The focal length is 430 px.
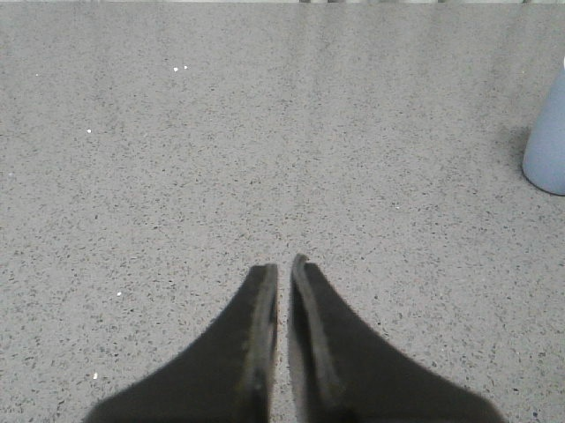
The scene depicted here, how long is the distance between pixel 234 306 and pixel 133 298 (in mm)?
228

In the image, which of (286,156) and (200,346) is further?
(286,156)

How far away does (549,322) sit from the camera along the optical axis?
0.298 metres

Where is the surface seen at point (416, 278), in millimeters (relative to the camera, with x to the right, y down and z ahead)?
(97, 64, 318)

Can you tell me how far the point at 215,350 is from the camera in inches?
2.93

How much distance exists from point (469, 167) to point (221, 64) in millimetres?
296

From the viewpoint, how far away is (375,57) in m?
0.538

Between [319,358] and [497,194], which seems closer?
[319,358]

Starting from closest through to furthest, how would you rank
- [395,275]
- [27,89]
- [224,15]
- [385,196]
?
[395,275]
[385,196]
[27,89]
[224,15]

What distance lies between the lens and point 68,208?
34.8 centimetres

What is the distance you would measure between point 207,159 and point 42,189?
137 millimetres

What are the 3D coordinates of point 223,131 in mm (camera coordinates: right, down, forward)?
(-58, -59, 425)

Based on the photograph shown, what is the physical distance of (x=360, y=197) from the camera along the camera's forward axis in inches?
14.63

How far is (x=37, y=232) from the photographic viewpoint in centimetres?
33.1

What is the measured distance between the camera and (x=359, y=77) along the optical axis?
504 mm

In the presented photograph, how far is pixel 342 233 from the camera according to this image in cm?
34.3

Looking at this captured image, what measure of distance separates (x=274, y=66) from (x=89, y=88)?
20.6 centimetres

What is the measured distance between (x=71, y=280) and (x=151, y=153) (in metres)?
0.138

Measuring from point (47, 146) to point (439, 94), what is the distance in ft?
1.329

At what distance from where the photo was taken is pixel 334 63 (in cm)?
52.3

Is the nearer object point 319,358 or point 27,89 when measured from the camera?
point 319,358

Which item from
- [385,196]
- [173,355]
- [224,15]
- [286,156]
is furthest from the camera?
[224,15]

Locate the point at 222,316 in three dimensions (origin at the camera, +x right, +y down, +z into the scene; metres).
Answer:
(-0.012, 0.025, 0.088)
